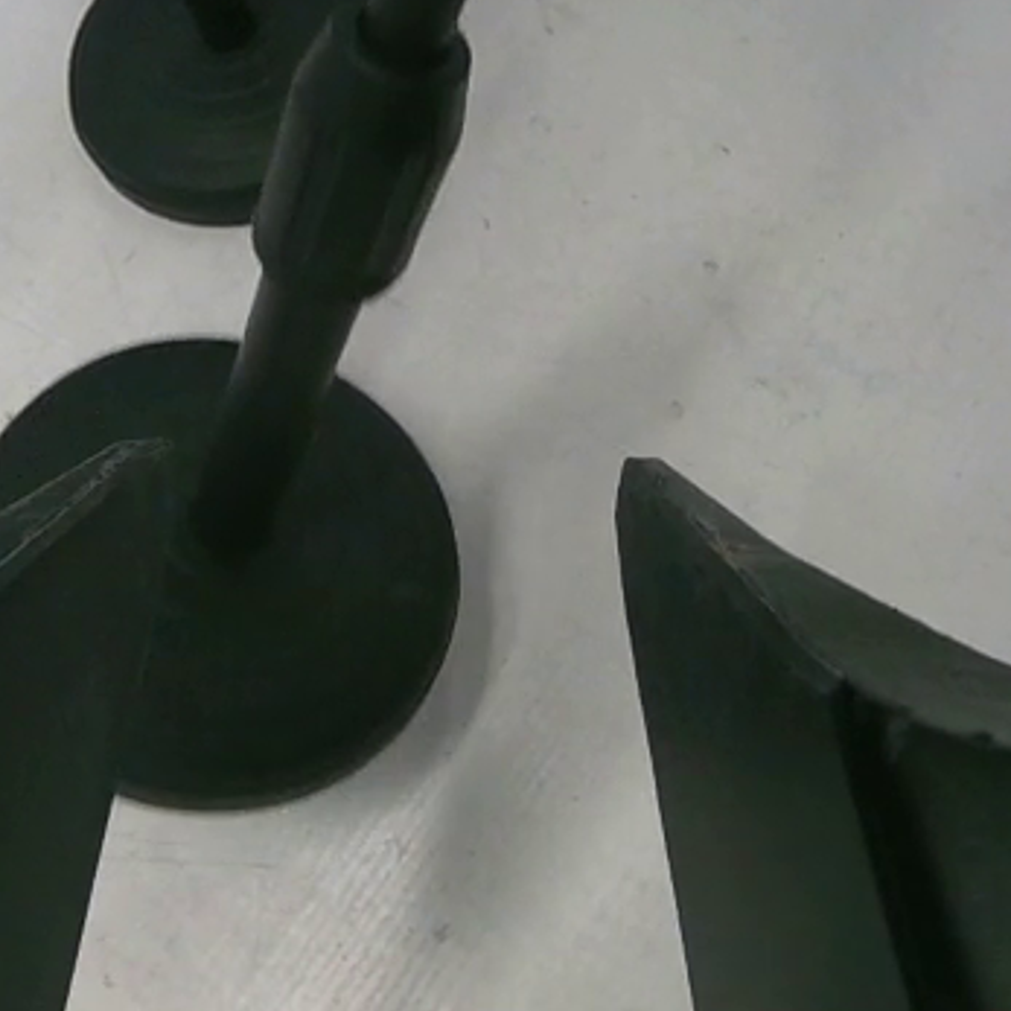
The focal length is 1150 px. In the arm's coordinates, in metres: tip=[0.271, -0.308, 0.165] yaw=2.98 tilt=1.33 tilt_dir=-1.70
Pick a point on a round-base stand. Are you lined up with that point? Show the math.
Round-base stand: at (298, 651)
Spot straight below the gripper: (502, 674)
Error right in the image: about -0.038 m
Error up in the image: about -0.003 m
Image right, in the arm's axes = (cos(yaw), sin(yaw)) = (cos(2.98), sin(2.98)) = (-0.987, 0.161)
Image up, in the arm's axes = (-sin(yaw), cos(yaw)) = (-0.161, -0.987)
Move = error right * image right + error up * image up = -0.038 * (-0.987, 0.161) + (-0.003) * (-0.161, -0.987) = (0.038, -0.003) m
Goal = tip + move = (0.271, -0.308) + (0.038, -0.003) = (0.309, -0.311) m
Distance to move = sqrt(0.038^2 + (-0.003)^2) = 0.038 m
Lined up (within 0.02 m)? 0.038 >= 0.02, so no
